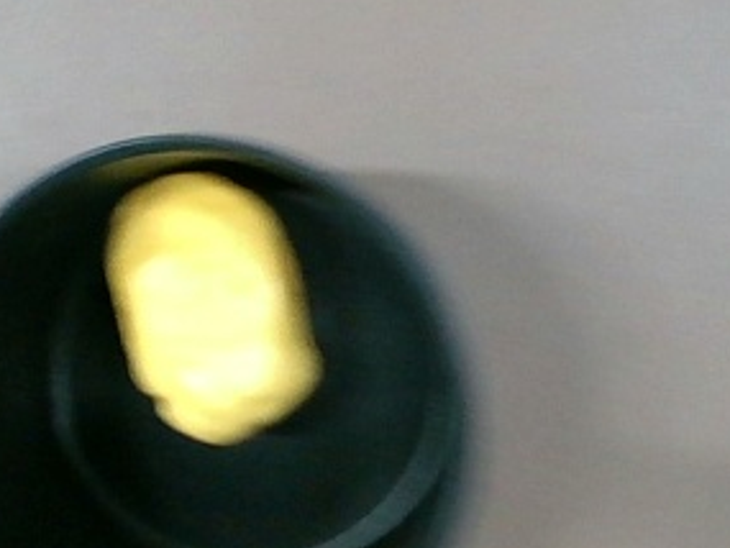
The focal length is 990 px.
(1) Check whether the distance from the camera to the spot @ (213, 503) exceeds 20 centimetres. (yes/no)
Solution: yes
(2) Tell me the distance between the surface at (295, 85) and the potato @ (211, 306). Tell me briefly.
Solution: Approximately 9.0 centimetres.
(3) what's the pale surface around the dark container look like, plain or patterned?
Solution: mostly plain, with faint streaks
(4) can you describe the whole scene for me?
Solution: a dark, round container sits on a pale greyish surface, partly cut off by the edge of the photo. inside it is a lumpy, rounded yellow thing that looks a bit like a potato. the picture is blurry, and the container casts a soft shadow to its right.
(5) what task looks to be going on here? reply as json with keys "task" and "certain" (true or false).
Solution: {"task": "putting a yellow object into a dark round container or taking it out", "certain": false}
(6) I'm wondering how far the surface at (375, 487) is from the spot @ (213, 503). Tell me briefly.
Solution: Roughly 5.9 centimetres.
